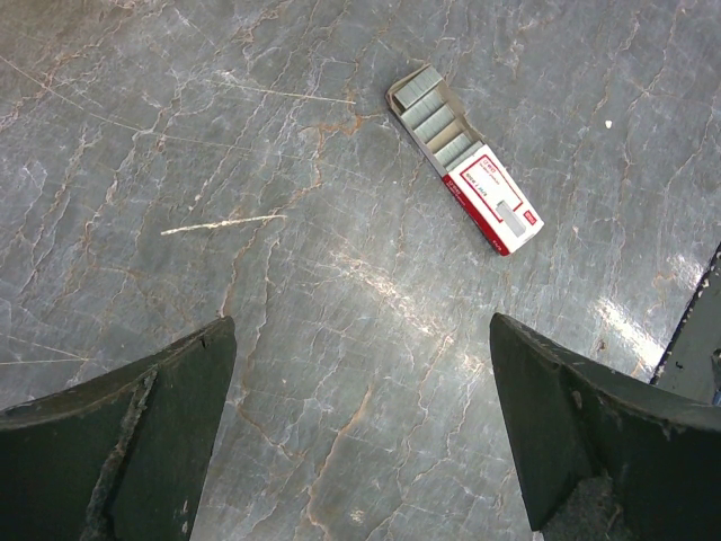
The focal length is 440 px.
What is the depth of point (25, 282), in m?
0.219
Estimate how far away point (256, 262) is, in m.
0.257
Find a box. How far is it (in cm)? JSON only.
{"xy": [421, 100], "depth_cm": 29.5}
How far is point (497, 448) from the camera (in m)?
0.293
